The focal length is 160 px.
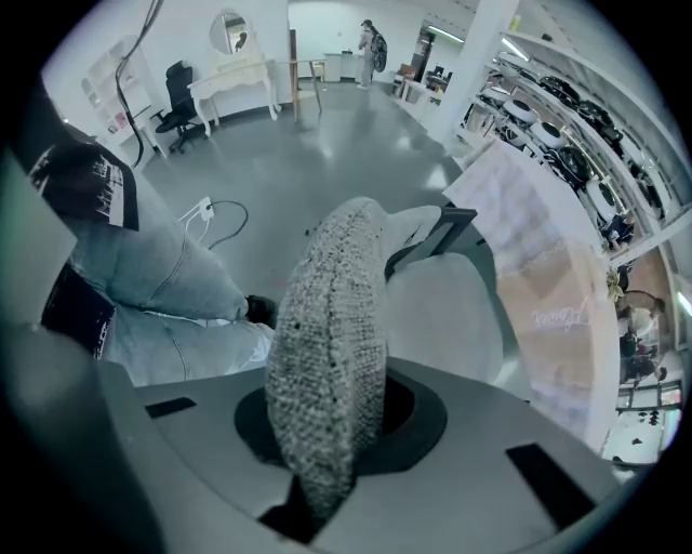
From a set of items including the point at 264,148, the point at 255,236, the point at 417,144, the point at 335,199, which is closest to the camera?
the point at 255,236

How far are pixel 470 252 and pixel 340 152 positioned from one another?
4.656 feet

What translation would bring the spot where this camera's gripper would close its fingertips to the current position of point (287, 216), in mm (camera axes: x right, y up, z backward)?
(-367, 428, -905)

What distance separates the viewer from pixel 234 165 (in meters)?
1.16

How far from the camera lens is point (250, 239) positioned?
0.93 metres

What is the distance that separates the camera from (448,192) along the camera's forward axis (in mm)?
587

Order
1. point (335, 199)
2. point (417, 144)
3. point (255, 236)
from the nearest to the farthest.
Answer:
point (255, 236) → point (335, 199) → point (417, 144)

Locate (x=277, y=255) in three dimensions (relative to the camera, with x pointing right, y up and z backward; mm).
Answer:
(-392, 107, -919)

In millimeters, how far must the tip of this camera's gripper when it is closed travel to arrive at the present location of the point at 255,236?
1040

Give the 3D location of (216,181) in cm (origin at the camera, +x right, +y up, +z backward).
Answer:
(-108.0, 78.8, -107.4)

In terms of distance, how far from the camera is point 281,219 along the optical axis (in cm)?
100.2

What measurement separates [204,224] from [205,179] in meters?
0.57

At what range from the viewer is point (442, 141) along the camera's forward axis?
1.58m

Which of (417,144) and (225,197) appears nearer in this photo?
(225,197)

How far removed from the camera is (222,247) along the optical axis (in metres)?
0.90

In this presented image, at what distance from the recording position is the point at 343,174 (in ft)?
3.94

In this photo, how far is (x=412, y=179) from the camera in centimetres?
128.7

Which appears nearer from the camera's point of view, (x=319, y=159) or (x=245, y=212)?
(x=245, y=212)

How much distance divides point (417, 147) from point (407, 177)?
720 millimetres

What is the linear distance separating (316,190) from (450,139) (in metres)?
1.96

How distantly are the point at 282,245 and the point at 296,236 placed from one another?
0.10 metres

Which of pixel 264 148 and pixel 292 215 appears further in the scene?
pixel 264 148

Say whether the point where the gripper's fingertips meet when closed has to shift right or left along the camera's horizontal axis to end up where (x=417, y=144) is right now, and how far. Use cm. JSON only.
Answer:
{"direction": "right", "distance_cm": 88.7}

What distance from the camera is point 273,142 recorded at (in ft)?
4.29

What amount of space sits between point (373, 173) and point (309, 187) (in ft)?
1.83

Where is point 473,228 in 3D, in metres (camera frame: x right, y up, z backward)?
(1.083, 0.381, -1.148)
